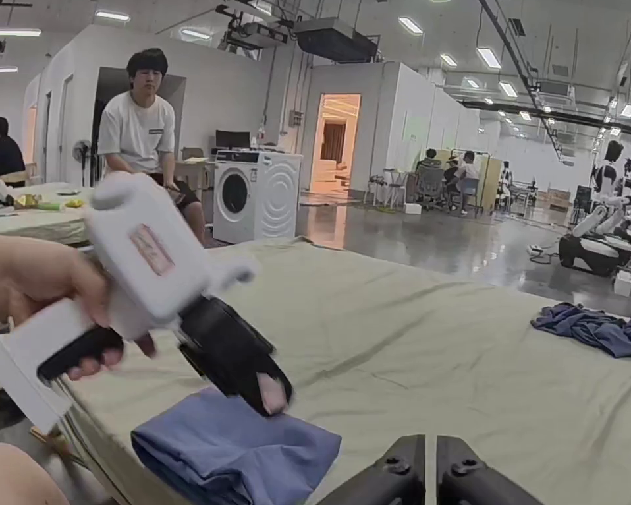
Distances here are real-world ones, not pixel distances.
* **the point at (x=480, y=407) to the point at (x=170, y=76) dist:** 8.13 m
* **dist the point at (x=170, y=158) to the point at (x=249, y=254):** 1.10 m
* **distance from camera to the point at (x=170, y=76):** 6.91 m
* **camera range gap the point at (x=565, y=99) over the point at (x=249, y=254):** 5.14 m
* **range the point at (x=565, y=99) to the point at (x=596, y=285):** 5.88 m
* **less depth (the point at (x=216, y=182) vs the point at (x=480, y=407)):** the point at (x=480, y=407)
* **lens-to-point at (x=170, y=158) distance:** 2.13 m
